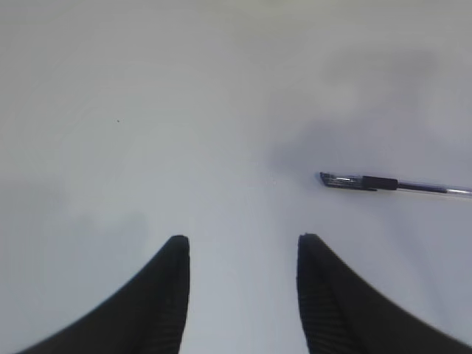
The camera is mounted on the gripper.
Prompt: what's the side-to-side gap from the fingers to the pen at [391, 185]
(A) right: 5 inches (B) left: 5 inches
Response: A

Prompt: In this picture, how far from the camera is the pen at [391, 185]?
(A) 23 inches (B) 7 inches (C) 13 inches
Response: C

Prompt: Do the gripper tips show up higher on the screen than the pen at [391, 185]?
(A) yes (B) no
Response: B

